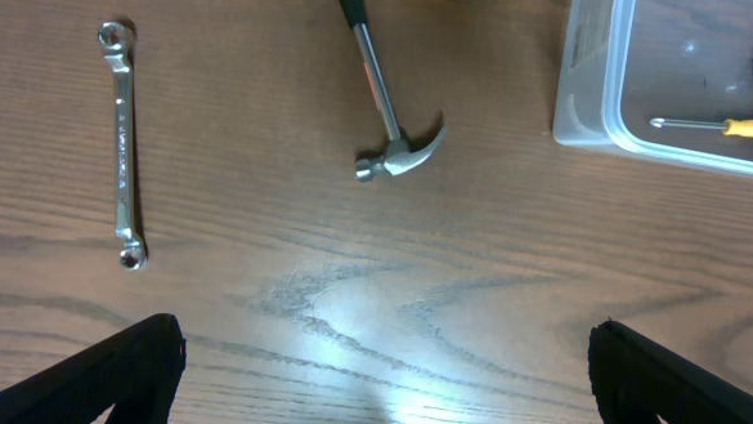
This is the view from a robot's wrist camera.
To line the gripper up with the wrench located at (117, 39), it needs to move 7.2 inches to the left.
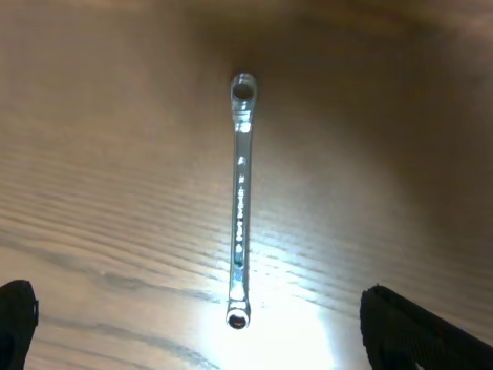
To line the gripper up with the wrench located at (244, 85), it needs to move 1.2 inches to the right.
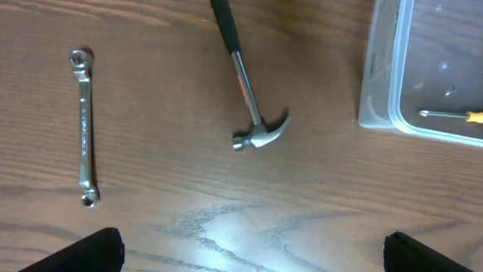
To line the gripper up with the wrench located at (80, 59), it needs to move 7.3 inches to the left.
